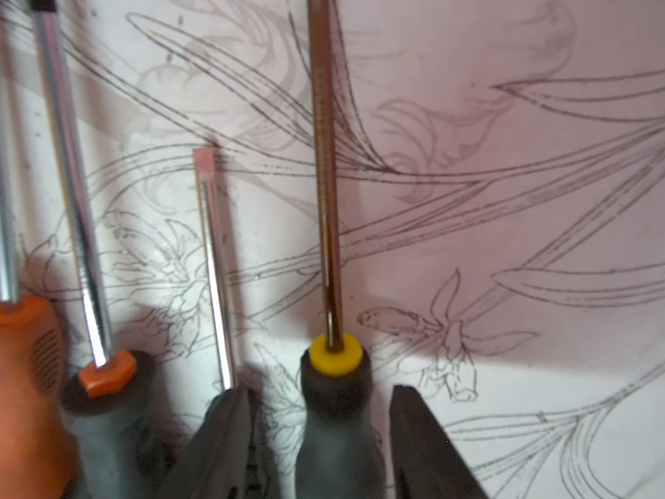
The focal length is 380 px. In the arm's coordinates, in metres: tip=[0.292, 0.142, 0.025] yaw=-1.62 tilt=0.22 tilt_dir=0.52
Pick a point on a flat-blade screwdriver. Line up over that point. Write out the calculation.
Flat-blade screwdriver: at (27, 461)
Going straight down, the gripper lands at: (320, 411)
Offset right in the picture ≈ -0.085 m
Offset up in the picture ≈ -0.026 m
Picture right, in the arm's axes = (cos(yaw), sin(yaw)) = (cos(-1.62), sin(-1.62)) = (-0.049, -0.999)
Picture up, in the arm's axes = (-sin(yaw), cos(yaw)) = (0.999, -0.049)
Move = offset right × picture right + offset up × picture up = -0.085 × (-0.049, -0.999) + (-0.026) × (0.999, -0.049) = (-0.022, 0.086) m
Goal = tip + move = (0.292, 0.142) + (-0.022, 0.086) = (0.270, 0.228) m
Distance to move = √((-0.022)² + 0.086²) = 0.089 m
Lined up before the move (within 0.02 m)? 0.089 ≥ 0.02, so no
